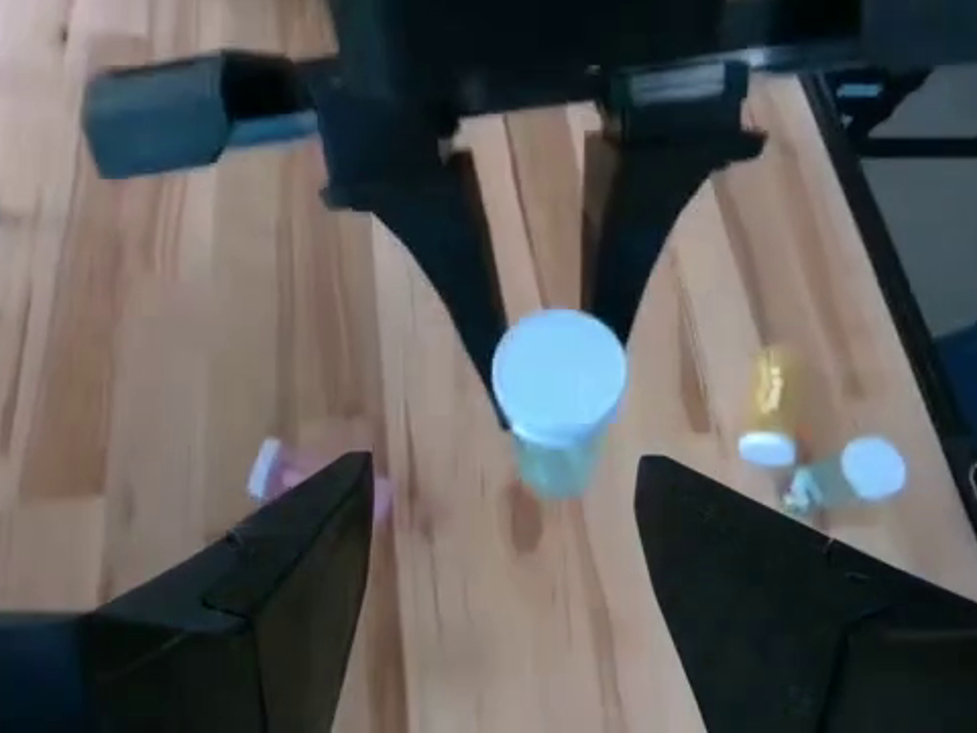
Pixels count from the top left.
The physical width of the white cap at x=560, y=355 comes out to 25 millimeters.
